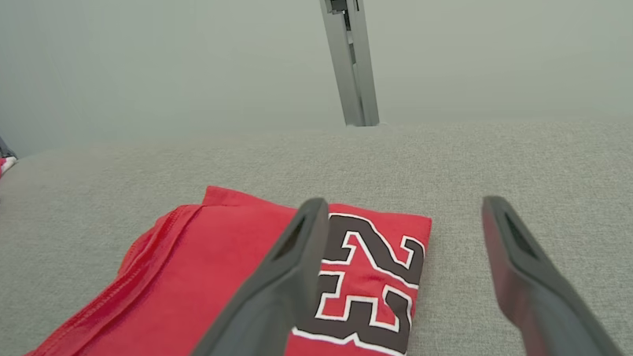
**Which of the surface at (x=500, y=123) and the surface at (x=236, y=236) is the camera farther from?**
the surface at (x=500, y=123)

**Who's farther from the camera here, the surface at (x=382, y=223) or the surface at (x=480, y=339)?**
the surface at (x=382, y=223)

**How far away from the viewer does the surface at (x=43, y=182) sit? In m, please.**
0.557m

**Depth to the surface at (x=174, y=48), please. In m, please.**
0.876m

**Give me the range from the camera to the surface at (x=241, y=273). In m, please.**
0.268m

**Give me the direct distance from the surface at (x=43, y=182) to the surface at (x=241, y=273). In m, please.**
0.417m

